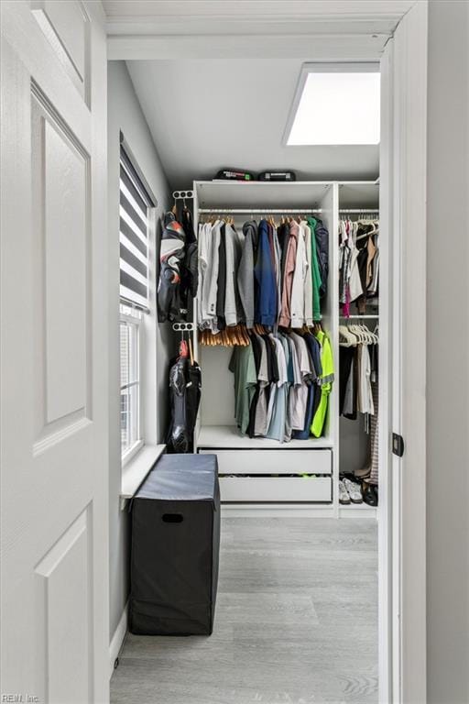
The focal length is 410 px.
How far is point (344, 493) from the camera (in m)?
2.957
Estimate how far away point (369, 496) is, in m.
2.988
